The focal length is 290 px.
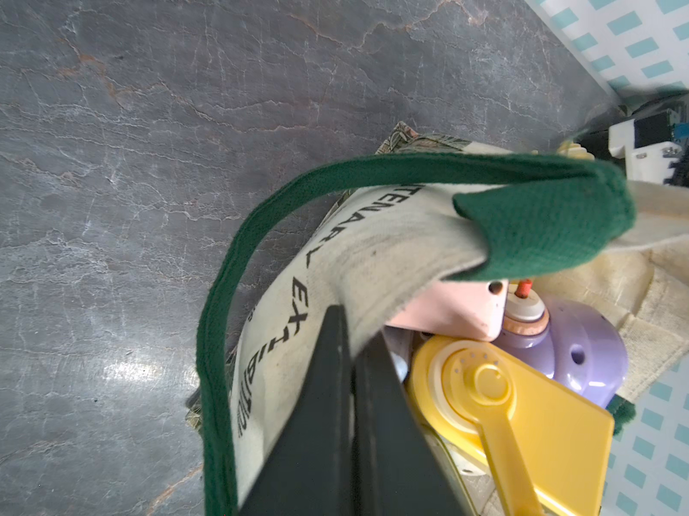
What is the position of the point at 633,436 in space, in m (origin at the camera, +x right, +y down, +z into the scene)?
(0.626, 0.364, 0.685)

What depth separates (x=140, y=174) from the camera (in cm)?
23.6

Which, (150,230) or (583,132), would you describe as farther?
(583,132)

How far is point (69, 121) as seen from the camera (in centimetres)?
21.0

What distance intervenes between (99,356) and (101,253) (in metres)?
0.08

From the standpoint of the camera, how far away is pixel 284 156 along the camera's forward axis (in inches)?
11.40

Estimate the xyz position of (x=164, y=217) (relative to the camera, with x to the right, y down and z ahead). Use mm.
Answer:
(-161, -34, 247)

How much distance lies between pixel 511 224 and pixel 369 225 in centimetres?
4.6

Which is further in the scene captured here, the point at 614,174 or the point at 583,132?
the point at 583,132

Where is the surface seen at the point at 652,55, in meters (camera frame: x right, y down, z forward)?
(0.453, -0.282, 0.458)

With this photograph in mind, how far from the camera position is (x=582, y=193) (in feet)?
0.28

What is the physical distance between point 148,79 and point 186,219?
0.11 metres

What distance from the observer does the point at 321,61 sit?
0.974 feet

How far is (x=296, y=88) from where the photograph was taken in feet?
0.95

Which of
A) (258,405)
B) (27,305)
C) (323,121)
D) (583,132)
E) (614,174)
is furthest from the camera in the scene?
(583,132)

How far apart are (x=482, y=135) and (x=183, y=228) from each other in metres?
0.40

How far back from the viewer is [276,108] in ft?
0.93

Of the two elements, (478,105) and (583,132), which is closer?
(478,105)

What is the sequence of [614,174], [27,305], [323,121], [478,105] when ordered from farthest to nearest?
[478,105] → [323,121] → [27,305] → [614,174]

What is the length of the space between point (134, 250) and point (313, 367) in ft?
0.80

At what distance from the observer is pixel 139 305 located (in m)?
0.24

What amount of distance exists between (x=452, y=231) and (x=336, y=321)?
47 millimetres

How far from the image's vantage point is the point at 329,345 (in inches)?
3.03
